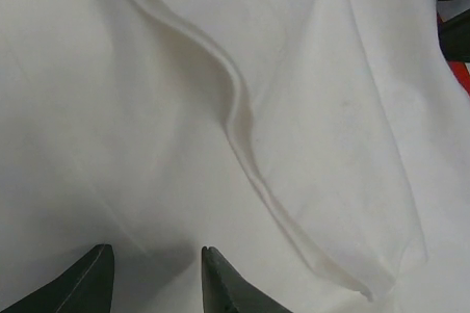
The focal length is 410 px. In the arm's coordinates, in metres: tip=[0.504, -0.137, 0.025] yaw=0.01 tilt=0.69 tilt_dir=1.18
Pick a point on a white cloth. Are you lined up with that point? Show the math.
White cloth: pixel (27, 123)
Spot straight below the gripper: (148, 243)
Error right in the picture ≈ -0.042 m
Error up in the picture ≈ 0.047 m
Picture right, in the arm's axes = (cos(yaw), sin(yaw)) = (cos(0.01), sin(0.01)) = (1.000, 0.010)
Picture up, in the arm's axes = (-sin(yaw), cos(yaw)) = (-0.010, 1.000)
Move = error right × picture right + error up × picture up = -0.042 × (1.000, 0.010) + 0.047 × (-0.010, 1.000) = (-0.042, 0.047) m
New position = tip + move = (0.504, -0.137) + (-0.042, 0.047) = (0.462, -0.090) m
Length of the move = √((-0.042)² + 0.047²) = 0.063 m
Lined up (within 0.02 m)? 0.063 ≥ 0.02, so no
